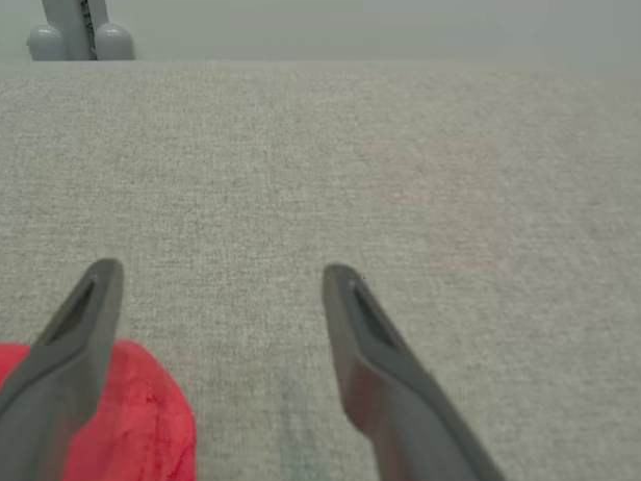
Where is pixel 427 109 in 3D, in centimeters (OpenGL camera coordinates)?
(4.8, 6.1, -24.9)

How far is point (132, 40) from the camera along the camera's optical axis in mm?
510

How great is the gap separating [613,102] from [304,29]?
336 millimetres

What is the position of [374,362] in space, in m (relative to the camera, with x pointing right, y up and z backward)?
(0.008, -0.019, -0.083)

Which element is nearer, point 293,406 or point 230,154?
point 293,406

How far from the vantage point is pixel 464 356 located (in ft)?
0.514

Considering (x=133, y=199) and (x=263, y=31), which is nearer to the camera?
(x=133, y=199)

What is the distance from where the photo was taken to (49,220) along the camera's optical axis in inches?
6.48

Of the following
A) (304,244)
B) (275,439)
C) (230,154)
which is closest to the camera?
(275,439)

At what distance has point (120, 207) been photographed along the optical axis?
174mm

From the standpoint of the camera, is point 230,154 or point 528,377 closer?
point 528,377

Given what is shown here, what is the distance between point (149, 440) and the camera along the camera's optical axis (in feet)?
0.381

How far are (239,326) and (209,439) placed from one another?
0.115 feet

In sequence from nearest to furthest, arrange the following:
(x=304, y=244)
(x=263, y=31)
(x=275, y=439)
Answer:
1. (x=275, y=439)
2. (x=304, y=244)
3. (x=263, y=31)

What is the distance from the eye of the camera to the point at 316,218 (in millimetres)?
185

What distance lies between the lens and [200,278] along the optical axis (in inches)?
6.23

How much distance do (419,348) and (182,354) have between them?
0.069m

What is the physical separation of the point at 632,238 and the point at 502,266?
0.185 ft

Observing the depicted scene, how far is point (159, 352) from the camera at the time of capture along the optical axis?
0.453 ft

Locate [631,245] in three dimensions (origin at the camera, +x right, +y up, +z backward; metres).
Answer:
(0.110, -0.002, -0.202)

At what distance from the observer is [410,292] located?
0.169 m

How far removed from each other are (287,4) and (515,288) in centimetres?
42.8

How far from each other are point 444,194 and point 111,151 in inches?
5.24
